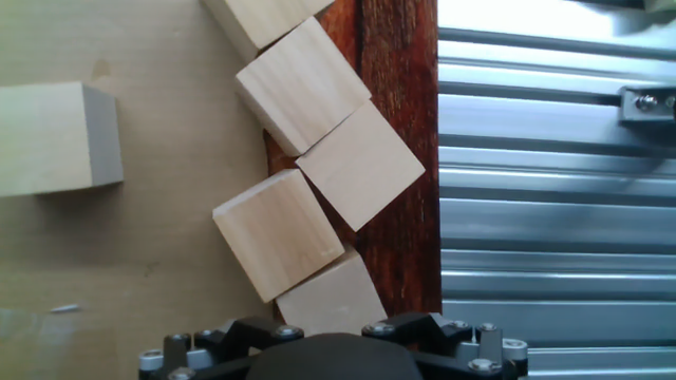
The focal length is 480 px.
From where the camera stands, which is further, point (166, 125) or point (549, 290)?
point (549, 290)

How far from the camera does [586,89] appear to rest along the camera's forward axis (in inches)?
14.99

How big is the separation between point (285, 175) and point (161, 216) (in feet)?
0.34

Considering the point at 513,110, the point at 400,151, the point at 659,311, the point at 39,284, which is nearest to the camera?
the point at 400,151

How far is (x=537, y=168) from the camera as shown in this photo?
0.38 m

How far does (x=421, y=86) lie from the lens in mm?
360

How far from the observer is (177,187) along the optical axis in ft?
1.09

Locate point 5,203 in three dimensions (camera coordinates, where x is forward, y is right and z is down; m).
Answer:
(0.317, -0.222, 0.011)

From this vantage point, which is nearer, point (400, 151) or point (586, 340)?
point (400, 151)

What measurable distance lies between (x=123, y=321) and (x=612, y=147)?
15.48 inches

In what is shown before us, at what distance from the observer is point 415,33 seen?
0.36 meters

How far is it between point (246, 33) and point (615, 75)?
294 mm

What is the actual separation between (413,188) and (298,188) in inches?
4.32

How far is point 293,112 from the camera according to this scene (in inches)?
11.24

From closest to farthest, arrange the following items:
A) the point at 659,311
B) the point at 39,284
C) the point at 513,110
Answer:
the point at 39,284 → the point at 513,110 → the point at 659,311

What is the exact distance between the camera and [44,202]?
0.32 m

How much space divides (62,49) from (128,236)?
0.432 ft

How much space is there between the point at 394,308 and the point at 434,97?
0.537 feet

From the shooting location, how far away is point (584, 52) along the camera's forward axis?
37.9 cm

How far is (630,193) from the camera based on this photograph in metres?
0.39

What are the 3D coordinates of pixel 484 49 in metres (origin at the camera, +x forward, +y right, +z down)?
(0.367, 0.110, -0.105)

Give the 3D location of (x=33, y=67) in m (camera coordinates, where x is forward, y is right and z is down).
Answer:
(0.315, -0.202, -0.078)

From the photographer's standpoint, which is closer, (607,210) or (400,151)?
(400,151)
